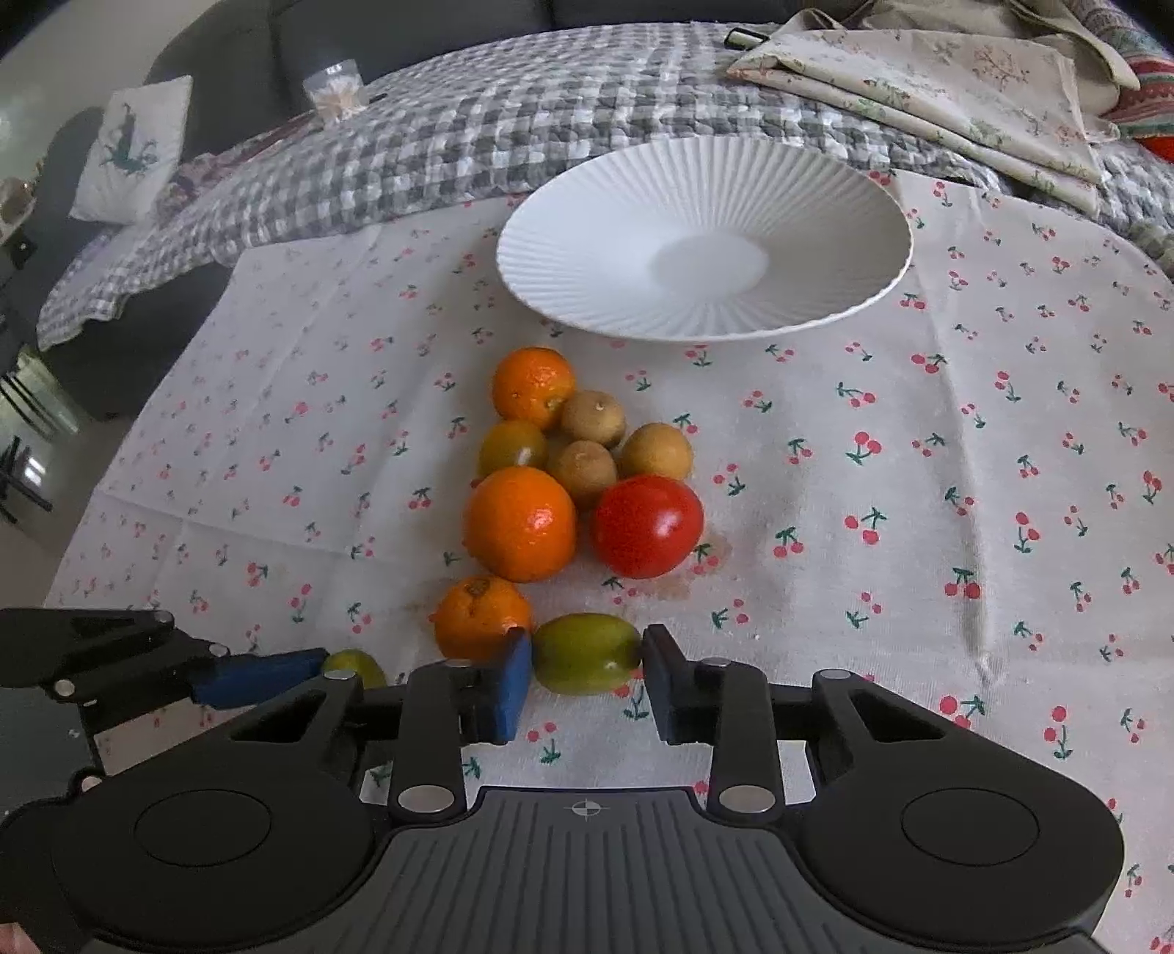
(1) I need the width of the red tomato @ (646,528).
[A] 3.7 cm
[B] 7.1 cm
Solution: A
